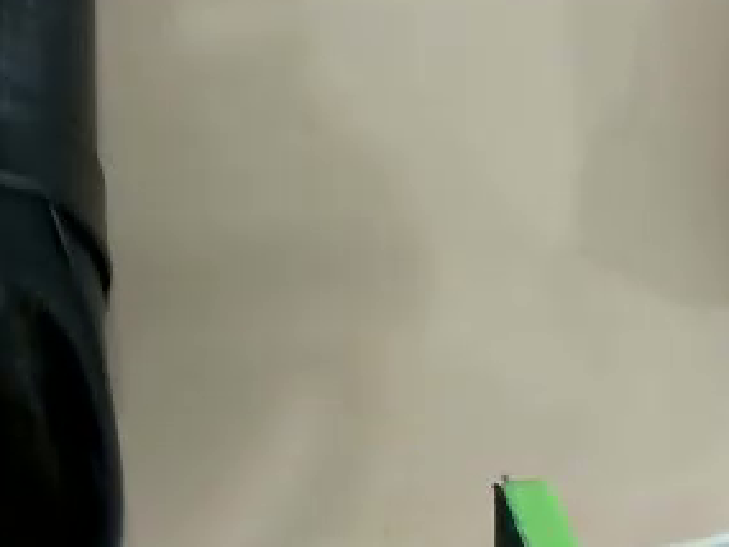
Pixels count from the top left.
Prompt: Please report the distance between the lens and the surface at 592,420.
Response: Around 33.7 cm

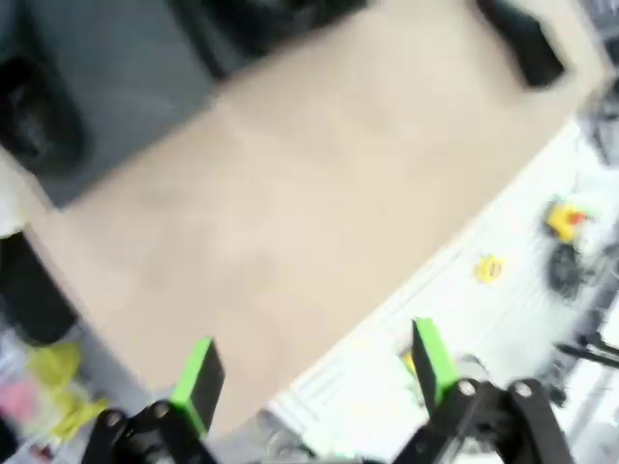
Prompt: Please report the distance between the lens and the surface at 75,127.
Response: Around 28.3 cm

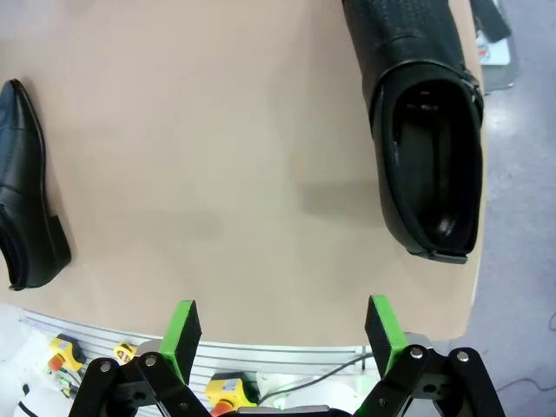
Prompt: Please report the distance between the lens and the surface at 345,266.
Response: Around 29.5 cm

